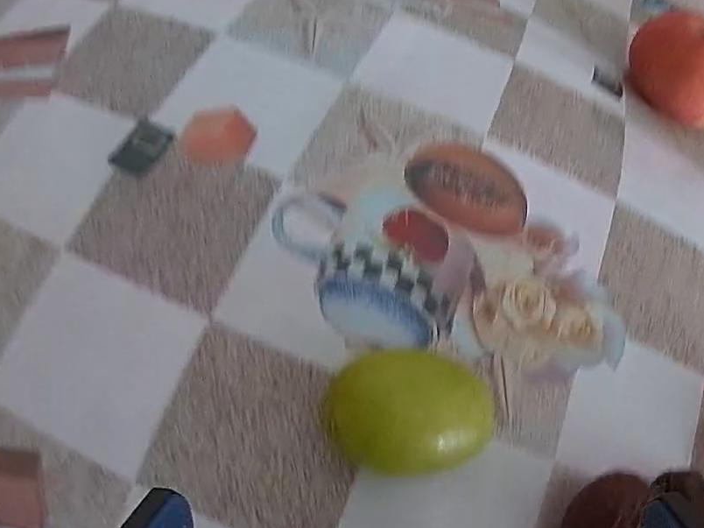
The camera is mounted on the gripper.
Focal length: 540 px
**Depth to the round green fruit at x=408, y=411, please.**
Approx. 14.8 cm.

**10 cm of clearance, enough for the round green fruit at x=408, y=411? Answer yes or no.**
Yes.

